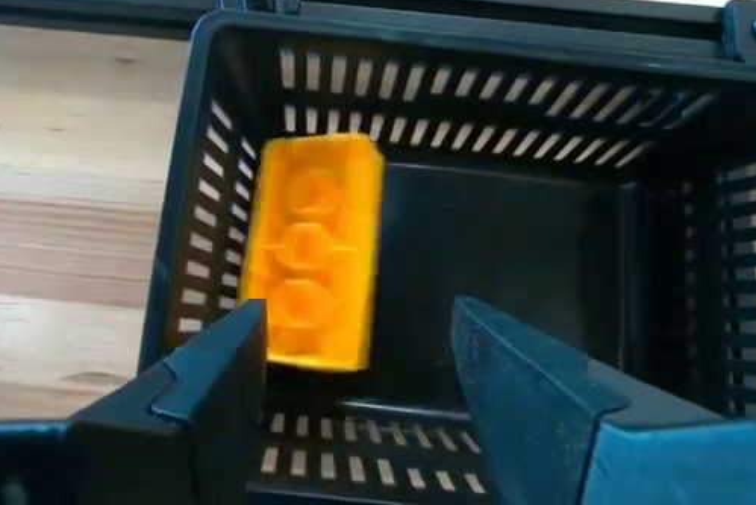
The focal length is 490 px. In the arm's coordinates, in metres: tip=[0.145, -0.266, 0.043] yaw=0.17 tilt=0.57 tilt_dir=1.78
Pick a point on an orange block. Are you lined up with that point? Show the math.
Orange block: pixel (314, 234)
Going straight down, the gripper lands at: (356, 323)
Offset right in the picture ≈ -0.012 m
Offset up in the picture ≈ 0.025 m
Picture right, in the arm's axes = (cos(yaw), sin(yaw)) = (cos(0.17), sin(0.17)) = (0.986, 0.169)
Picture up, in the arm's axes = (-sin(yaw), cos(yaw)) = (-0.169, 0.986)
Move = offset right × picture right + offset up × picture up = -0.012 × (0.986, 0.169) + 0.025 × (-0.169, 0.986) = (-0.016, 0.023) m
New position = tip + move = (0.145, -0.266) + (-0.016, 0.023) = (0.129, -0.243) m
Length of the move = √((-0.016)² + 0.023²) = 0.028 m
Lined up (within 0.02 m)? 0.028 ≥ 0.02, so no
